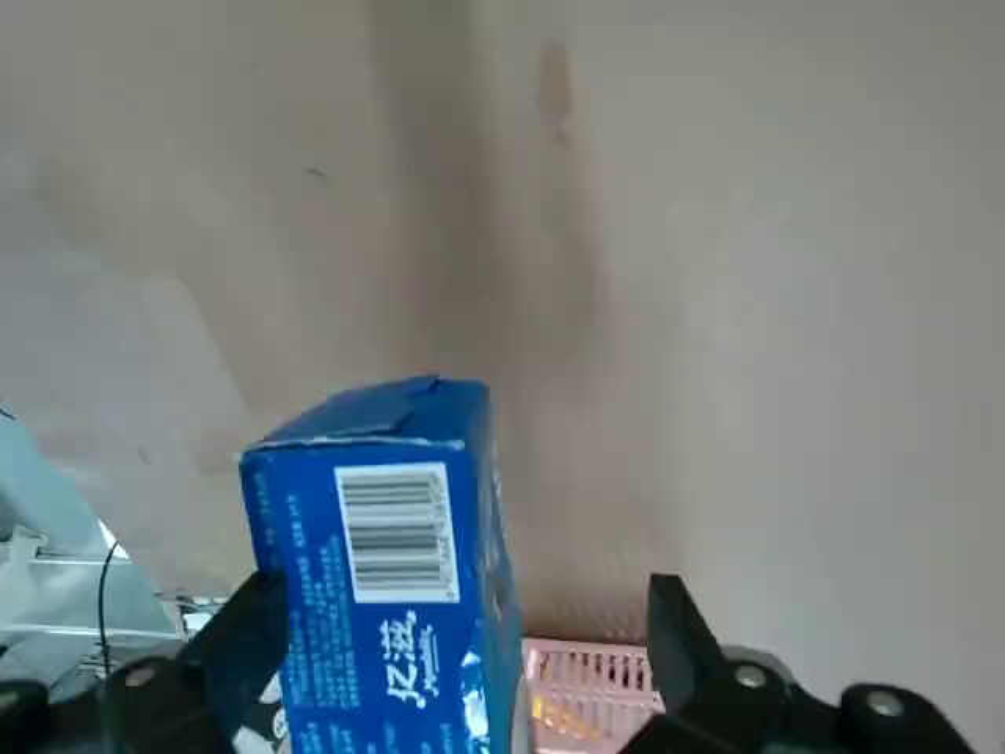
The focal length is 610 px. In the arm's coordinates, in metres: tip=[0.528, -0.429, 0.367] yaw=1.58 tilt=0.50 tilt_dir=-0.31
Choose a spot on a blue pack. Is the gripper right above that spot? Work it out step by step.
Blue pack: pixel (371, 495)
Where the gripper would land: (473, 583)
Offset right in the picture ≈ -0.022 m
Offset up in the picture ≈ 0.030 m
Picture right, in the arm's axes = (cos(yaw), sin(yaw)) = (cos(1.58), sin(1.58)) = (-0.009, 1.000)
Picture up, in the arm's axes = (-sin(yaw), cos(yaw)) = (-1.000, -0.009)
Move = offset right · picture right + offset up · picture up = -0.022 · (-0.009, 1.000) + 0.030 · (-1.000, -0.009) = (-0.030, -0.022) m
Goal = tip + move = (0.528, -0.429) + (-0.030, -0.022) = (0.498, -0.451) m
Length of the move = √((-0.030)² + (-0.022)²) = 0.037 m
Lined up (within 0.02 m)? 0.037 ≥ 0.02, so no
